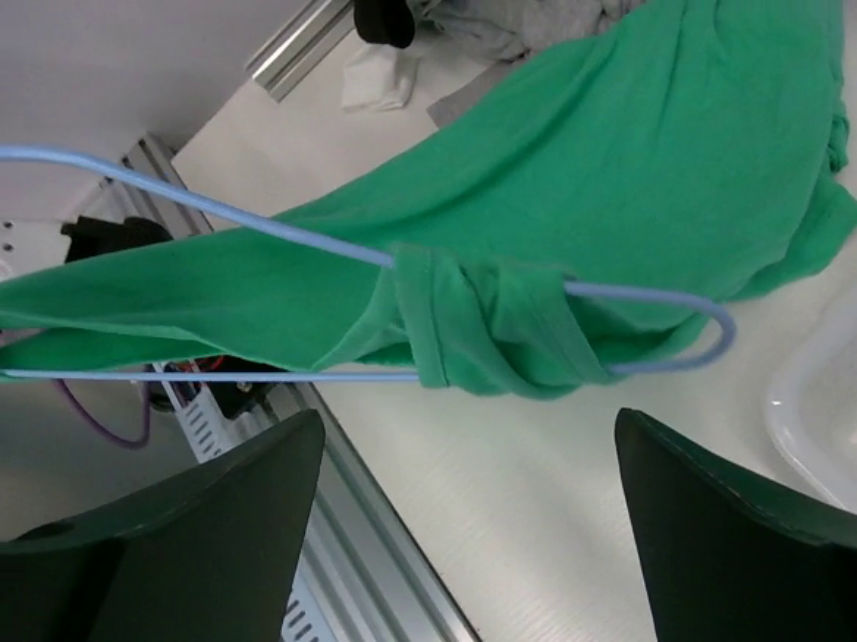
What is the depth gap between the gripper fingertips and the white basket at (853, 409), along the approach direction only? Report lengths in cm.
About 10.6 cm along the axis.

How far do the arm's fingertips sit from the grey garment at (504, 30)? Report lengths in cm.
About 43.3 cm.

For the next grasp on the white basket, shift left or shift right?
Right.

